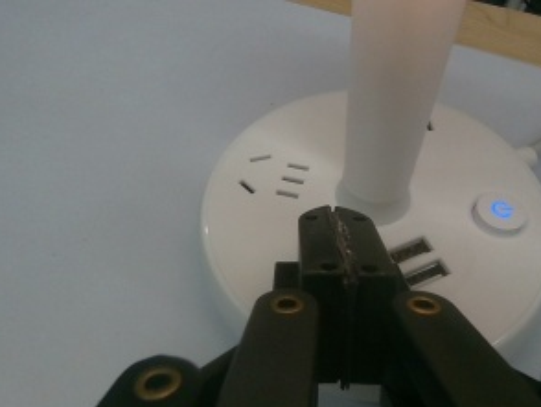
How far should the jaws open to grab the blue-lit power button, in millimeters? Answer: ~16 mm.
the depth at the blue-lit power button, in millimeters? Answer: ~125 mm.
